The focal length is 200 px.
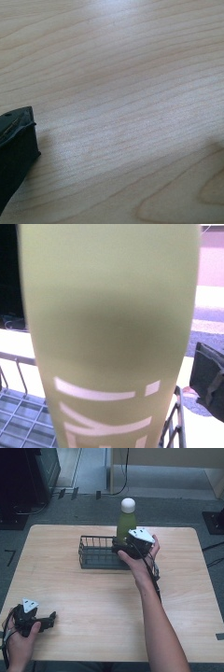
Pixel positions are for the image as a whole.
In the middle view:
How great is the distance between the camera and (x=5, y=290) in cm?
124.2

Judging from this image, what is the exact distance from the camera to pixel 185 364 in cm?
34.9

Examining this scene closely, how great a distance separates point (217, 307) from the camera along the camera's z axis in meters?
1.573

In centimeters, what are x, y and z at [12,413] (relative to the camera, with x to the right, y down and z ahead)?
(-11.8, 9.2, 22.6)

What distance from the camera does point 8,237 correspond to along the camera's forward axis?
102.1 cm

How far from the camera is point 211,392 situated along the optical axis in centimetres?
8.5

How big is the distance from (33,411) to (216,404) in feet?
0.692

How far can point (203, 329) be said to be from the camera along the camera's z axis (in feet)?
5.396

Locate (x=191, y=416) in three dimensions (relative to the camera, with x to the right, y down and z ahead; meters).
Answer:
(0.097, 0.101, 0.272)

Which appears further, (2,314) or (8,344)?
(2,314)

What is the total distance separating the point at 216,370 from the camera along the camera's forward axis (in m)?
0.082

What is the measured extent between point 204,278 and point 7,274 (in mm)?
1243

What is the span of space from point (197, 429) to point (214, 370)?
0.209m

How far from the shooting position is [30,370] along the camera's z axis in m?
0.309

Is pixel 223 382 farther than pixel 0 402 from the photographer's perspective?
No

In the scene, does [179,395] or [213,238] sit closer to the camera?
[179,395]

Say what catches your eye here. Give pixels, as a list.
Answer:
- bottle (109, 330)
